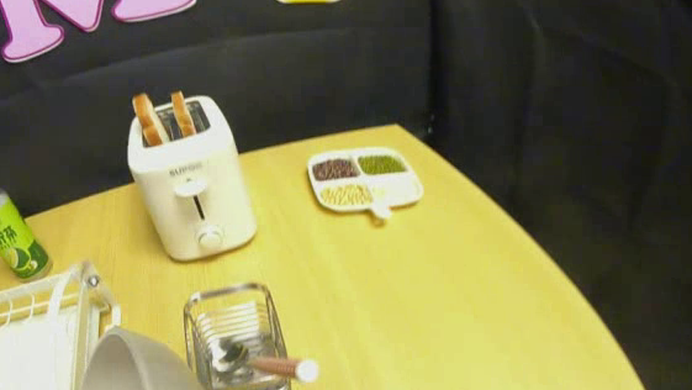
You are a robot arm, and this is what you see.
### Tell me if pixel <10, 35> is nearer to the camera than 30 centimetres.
no

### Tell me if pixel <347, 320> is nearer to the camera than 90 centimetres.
yes

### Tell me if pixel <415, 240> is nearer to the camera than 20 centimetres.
no

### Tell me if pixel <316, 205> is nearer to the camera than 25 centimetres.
no

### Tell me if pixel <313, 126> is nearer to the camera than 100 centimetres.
yes

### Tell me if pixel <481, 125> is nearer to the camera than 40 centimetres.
no

